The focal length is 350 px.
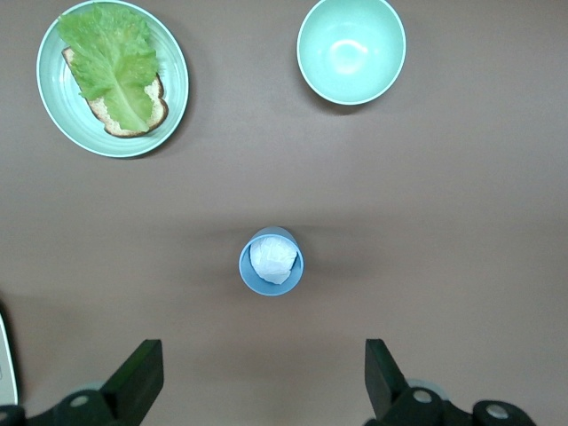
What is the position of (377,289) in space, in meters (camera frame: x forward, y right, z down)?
(0.540, 0.143, 0.115)

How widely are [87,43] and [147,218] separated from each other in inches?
9.62

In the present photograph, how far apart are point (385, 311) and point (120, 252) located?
1.392 feet

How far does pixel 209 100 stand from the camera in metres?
0.485

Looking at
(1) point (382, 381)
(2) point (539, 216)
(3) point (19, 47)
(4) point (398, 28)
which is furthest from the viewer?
(2) point (539, 216)

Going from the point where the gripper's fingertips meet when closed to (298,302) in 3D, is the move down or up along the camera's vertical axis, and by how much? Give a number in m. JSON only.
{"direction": "down", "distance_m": 0.072}

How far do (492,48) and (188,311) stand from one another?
59.0cm

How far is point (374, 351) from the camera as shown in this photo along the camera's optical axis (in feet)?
0.444

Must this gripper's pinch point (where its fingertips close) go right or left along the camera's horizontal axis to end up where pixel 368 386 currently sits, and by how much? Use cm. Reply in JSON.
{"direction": "right", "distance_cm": 4.5}

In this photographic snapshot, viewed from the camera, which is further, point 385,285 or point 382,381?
point 385,285

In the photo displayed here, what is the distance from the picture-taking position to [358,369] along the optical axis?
56.6 centimetres

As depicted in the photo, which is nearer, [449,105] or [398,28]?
[398,28]

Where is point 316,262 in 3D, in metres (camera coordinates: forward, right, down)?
(0.531, 0.046, 0.070)

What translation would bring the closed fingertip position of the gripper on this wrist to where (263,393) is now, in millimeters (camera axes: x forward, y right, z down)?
(408, -29, 233)

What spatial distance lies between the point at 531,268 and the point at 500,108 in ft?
0.833

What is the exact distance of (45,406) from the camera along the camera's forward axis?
571mm

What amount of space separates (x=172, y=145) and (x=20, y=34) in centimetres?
24.8

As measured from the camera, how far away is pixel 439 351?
0.561 meters

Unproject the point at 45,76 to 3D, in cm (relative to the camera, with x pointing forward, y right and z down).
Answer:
(45.8, -32.4, -18.8)

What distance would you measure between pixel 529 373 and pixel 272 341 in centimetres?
43.5

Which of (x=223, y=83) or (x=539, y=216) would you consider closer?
(x=223, y=83)

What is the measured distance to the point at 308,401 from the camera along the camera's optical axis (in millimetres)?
576

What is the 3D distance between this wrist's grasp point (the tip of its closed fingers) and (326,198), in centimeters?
36.7

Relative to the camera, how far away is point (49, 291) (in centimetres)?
53.5

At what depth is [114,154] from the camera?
1.569ft

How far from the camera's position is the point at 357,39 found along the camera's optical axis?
458 millimetres

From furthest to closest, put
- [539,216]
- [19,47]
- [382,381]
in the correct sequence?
[539,216] > [19,47] > [382,381]
